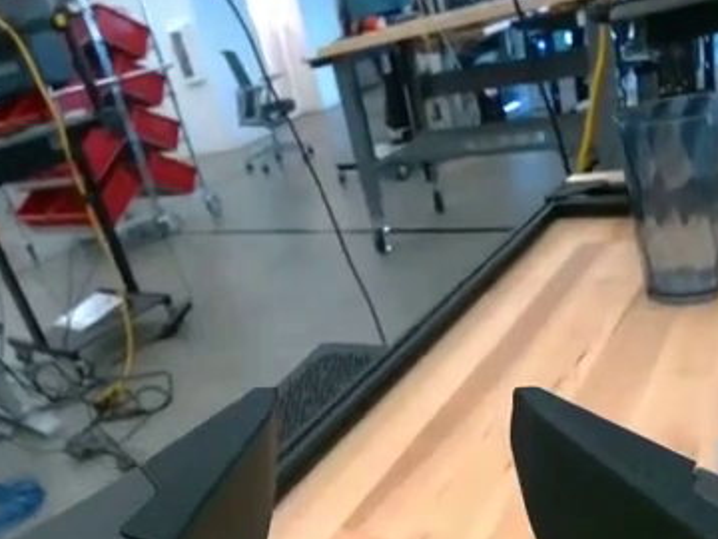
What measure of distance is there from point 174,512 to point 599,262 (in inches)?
25.29

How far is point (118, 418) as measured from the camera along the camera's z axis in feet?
7.67

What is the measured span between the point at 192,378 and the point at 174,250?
72.32 inches

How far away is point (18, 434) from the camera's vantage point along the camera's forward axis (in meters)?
2.47

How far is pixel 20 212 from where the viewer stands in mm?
4130

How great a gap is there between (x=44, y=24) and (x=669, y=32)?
7.374ft

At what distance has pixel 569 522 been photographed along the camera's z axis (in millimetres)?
84

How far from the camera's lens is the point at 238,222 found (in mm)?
4353

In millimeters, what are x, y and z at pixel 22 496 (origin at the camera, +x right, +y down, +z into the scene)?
(-1112, 748, 2057)

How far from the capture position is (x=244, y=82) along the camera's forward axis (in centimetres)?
487.3

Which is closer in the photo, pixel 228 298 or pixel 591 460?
pixel 591 460

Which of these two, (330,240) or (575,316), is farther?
(330,240)

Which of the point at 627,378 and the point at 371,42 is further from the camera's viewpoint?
the point at 371,42

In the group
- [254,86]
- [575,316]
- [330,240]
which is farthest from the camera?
[254,86]

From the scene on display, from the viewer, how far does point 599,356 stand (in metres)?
0.50

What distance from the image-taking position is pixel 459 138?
3073 millimetres

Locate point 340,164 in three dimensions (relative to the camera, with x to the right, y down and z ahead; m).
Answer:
(-0.129, -0.688, 4.325)

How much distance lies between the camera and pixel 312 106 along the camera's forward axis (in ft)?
16.68

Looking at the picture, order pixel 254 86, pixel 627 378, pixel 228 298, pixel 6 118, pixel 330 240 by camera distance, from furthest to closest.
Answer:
pixel 254 86 > pixel 330 240 > pixel 228 298 > pixel 6 118 > pixel 627 378

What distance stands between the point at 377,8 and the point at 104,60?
59.73 inches

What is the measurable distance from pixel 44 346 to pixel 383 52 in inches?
78.38

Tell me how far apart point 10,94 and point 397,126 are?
1796mm

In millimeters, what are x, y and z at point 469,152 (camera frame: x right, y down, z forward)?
(488, -513, 2907)
